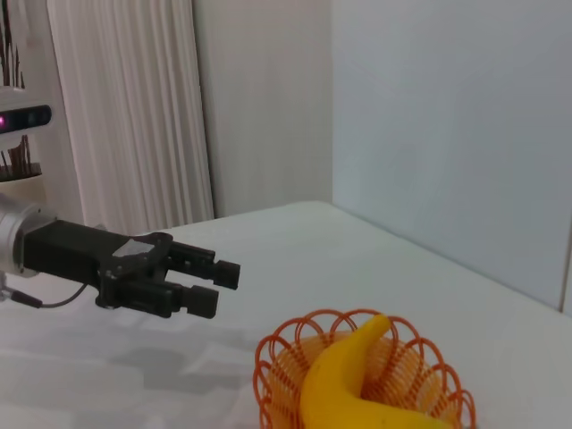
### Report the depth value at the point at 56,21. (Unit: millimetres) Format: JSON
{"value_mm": 1410}

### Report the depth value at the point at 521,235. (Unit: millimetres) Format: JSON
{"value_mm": 506}

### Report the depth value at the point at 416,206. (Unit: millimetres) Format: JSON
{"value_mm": 638}

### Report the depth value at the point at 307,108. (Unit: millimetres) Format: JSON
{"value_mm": 1040}

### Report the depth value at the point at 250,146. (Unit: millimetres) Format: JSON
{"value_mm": 1359}

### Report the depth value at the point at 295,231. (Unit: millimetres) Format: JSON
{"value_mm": 706}

